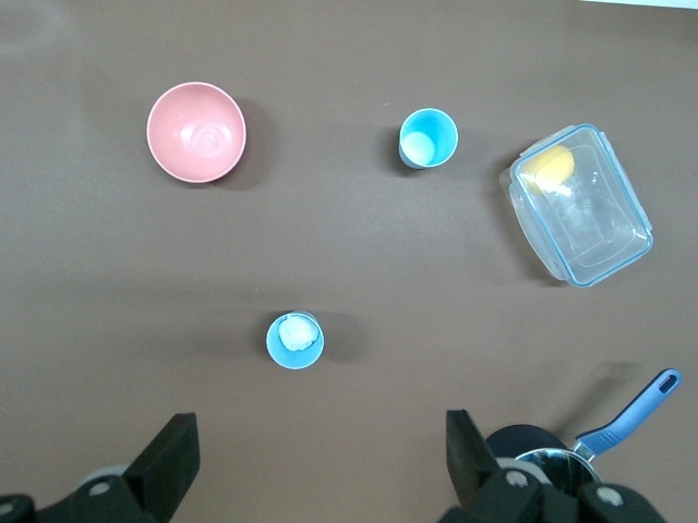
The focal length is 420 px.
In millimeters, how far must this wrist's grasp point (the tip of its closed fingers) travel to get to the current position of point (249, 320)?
504

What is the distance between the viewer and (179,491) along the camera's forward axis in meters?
0.13

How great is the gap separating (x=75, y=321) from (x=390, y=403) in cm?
50.1

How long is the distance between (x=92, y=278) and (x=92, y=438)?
0.25 metres

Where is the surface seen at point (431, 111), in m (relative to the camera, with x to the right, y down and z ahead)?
(0.107, -0.204, 0.567)

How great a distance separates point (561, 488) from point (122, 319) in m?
0.72

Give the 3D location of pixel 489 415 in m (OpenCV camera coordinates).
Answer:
(0.219, 0.243, 0.668)

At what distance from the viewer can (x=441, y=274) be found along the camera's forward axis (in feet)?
2.13

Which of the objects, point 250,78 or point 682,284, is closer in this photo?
point 250,78

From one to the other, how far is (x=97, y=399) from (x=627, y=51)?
0.97 meters

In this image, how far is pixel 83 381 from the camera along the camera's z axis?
646mm

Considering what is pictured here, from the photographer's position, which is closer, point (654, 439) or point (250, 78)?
point (250, 78)

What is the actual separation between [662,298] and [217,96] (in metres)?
0.74

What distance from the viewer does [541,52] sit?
24.67 inches

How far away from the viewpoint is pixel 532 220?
57.9 cm

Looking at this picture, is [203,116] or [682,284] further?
[682,284]

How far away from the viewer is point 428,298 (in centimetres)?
65.1

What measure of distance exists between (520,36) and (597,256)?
1.130ft

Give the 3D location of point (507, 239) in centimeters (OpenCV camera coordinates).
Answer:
(24.0, -3.7, 64.7)

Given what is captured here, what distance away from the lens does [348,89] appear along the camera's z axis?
2.046 feet

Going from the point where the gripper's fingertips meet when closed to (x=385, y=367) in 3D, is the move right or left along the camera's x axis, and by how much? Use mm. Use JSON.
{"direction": "right", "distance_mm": 64}

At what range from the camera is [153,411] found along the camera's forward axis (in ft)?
2.14

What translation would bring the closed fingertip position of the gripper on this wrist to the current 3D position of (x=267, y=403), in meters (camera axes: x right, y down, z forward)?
(-0.120, 0.160, 0.493)

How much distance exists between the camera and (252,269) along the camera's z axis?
0.64 meters

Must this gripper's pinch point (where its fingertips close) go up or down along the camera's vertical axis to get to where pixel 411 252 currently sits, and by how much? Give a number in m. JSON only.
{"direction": "up", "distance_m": 0.076}
